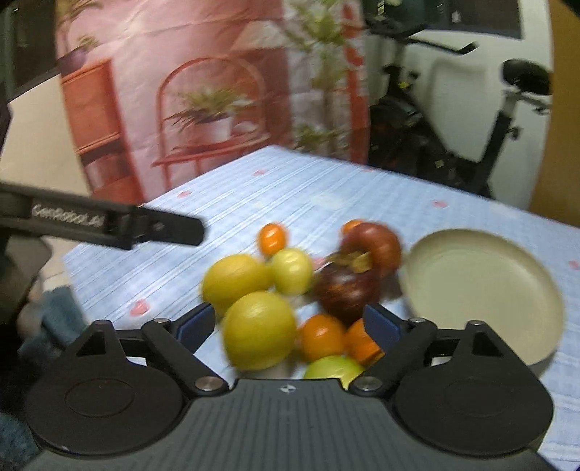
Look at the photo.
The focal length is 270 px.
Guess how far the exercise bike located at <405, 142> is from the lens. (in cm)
112 centimetres or so.

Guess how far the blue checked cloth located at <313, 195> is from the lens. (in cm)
45 centimetres or so.

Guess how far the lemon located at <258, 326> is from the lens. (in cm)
18 centimetres or so.

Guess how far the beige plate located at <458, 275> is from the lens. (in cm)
26 centimetres or so.

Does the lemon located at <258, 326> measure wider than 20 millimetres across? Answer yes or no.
yes

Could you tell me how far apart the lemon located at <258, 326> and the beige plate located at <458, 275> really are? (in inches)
It comes to 9 inches.

